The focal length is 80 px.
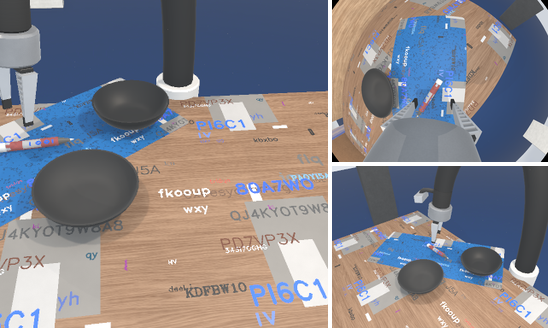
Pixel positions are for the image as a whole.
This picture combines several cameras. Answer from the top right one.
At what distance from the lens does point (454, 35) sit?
7.66 inches

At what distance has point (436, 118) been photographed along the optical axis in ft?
0.68

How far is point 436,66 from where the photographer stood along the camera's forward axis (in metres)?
0.20

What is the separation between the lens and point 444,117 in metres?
0.21

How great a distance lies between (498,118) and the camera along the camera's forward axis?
0.81 m

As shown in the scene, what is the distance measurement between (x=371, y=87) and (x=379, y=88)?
0.131ft

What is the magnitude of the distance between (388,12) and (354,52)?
242 millimetres

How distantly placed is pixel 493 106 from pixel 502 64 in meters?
0.85

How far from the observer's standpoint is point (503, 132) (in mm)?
814

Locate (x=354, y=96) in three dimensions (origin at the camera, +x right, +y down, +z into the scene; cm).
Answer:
(-40.3, 7.3, 21.8)

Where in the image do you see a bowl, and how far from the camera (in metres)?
(377, 93), 0.206 metres

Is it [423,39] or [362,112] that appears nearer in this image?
[423,39]

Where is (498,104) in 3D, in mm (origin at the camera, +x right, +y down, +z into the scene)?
(730, 296, 798)

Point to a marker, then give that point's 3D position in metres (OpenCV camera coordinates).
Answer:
[429, 96], at (-0.024, 0.037, 0.189)

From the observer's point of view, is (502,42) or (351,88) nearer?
(502,42)

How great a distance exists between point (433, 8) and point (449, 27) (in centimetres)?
10.2

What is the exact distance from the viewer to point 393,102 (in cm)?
17.1

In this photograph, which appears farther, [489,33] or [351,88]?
[351,88]

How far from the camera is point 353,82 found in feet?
0.70
